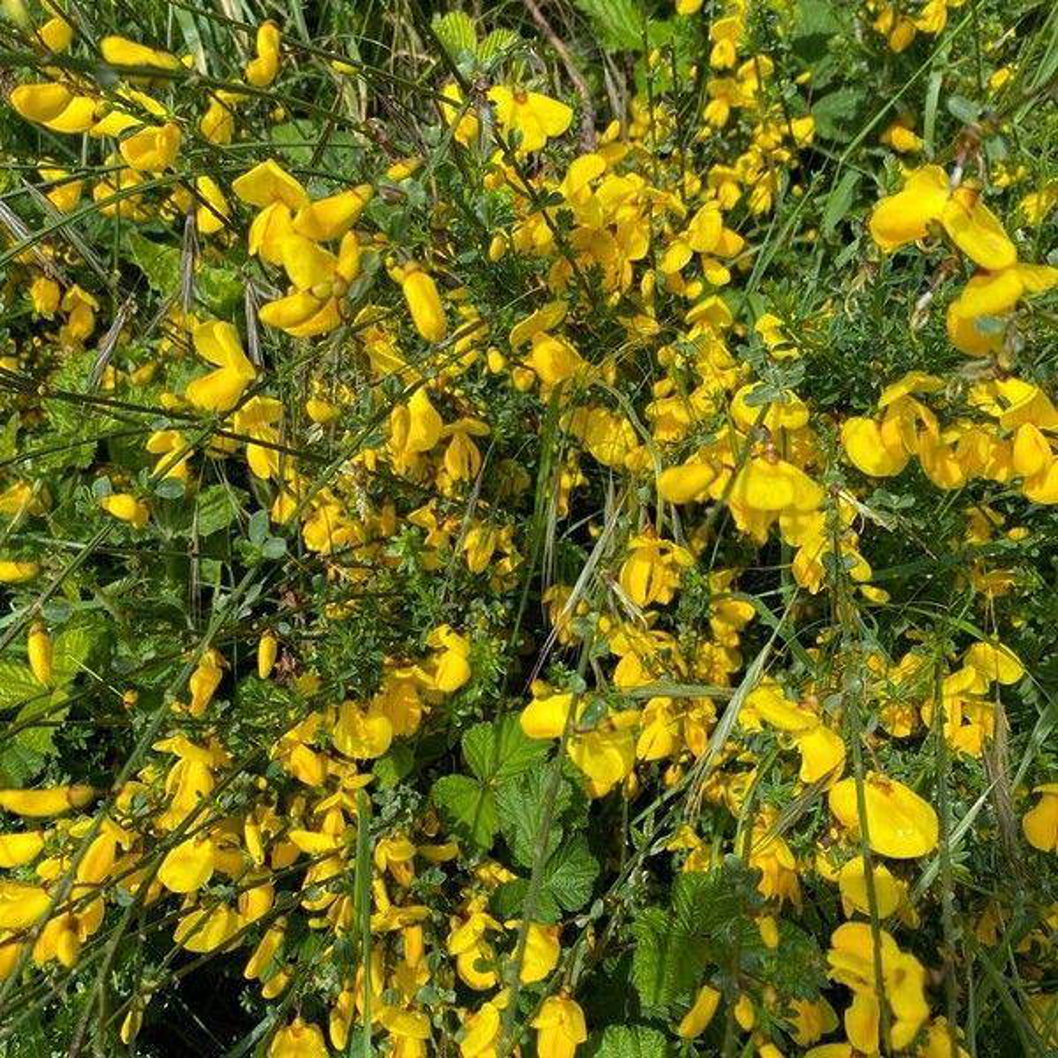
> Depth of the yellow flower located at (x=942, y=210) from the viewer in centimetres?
31cm
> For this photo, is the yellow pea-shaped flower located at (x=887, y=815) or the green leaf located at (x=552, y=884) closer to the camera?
The yellow pea-shaped flower
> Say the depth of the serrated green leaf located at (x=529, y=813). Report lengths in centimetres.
42cm
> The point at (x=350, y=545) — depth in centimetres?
45cm
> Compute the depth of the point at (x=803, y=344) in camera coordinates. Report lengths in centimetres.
40cm
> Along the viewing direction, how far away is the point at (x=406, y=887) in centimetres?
41cm
